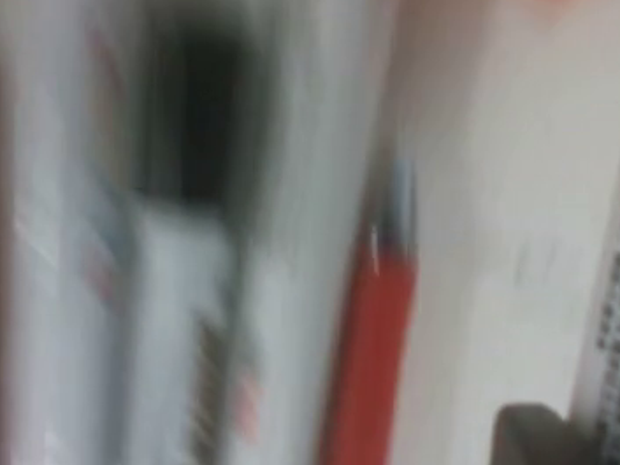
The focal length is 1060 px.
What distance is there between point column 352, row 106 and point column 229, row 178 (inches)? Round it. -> 1 in
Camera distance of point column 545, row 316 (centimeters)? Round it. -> About 22 cm from the camera.
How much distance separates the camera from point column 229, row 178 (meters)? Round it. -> Roughly 0.19 m.
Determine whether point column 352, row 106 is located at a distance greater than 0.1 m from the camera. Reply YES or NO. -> YES.
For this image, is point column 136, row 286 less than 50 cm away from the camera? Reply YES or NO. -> YES.
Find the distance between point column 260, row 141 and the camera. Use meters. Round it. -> Roughly 0.19 m.
